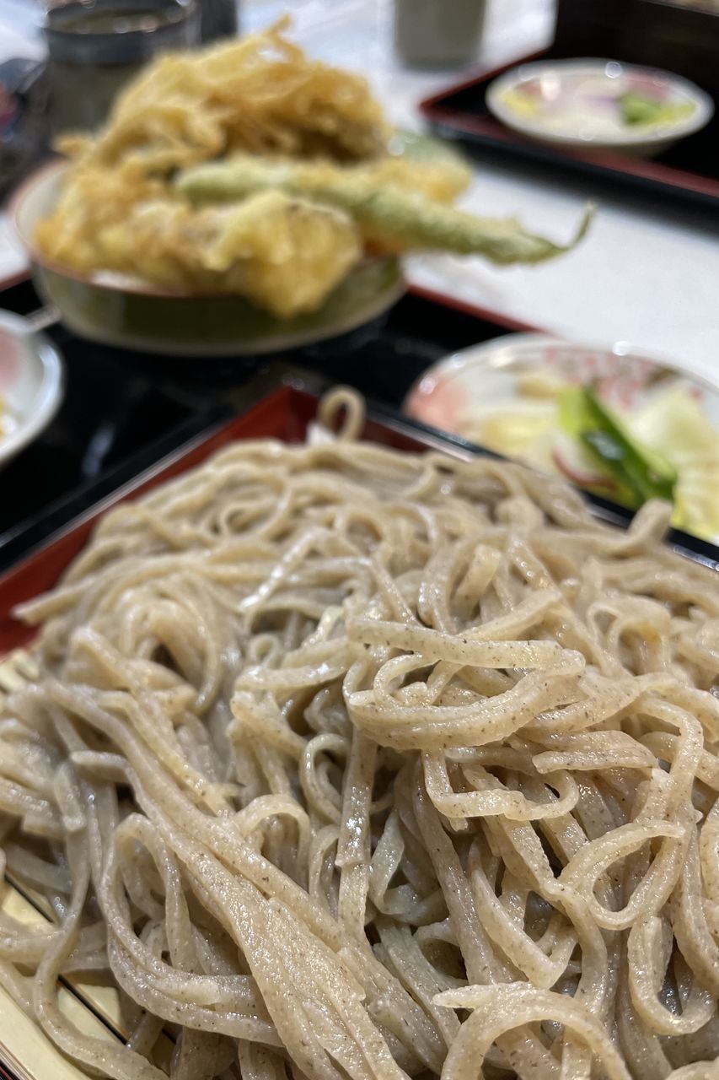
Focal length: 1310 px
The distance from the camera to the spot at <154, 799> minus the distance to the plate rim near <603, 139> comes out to -270 mm.
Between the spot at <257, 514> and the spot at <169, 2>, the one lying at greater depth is the spot at <169, 2>.
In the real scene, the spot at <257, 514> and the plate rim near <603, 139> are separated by 305 mm, point to point.
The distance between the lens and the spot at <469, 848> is 329 mm.
